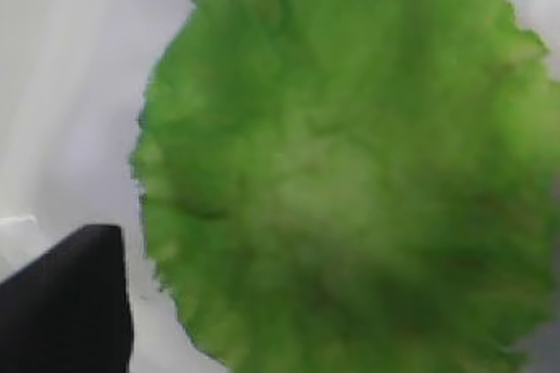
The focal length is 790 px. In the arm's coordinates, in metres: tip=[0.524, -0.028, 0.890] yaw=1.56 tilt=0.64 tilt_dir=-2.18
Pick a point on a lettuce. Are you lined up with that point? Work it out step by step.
Lettuce: pixel (354, 178)
Where the gripper would land if lowered straight down: (478, 215)
Offset right in the picture ≈ -0.030 m
Offset up in the picture ≈ 0.006 m
Picture right, in the arm's axes = (cos(yaw), sin(yaw)) = (cos(1.56), sin(1.56)) = (0.011, 1.000)
Picture up, in the arm's axes = (-sin(yaw), cos(yaw)) = (-1.000, 0.011)
Move = offset right × picture right + offset up × picture up = -0.030 × (0.011, 1.000) + 0.006 × (-1.000, 0.011) = (-0.006, -0.030) m
Target = tip + move = (0.524, -0.028) + (-0.006, -0.030) = (0.518, -0.058) m
Length of the move = √((-0.006)² + (-0.030)²) = 0.031 m
Lined up (within 0.02 m)? 0.031 ≥ 0.02, so no
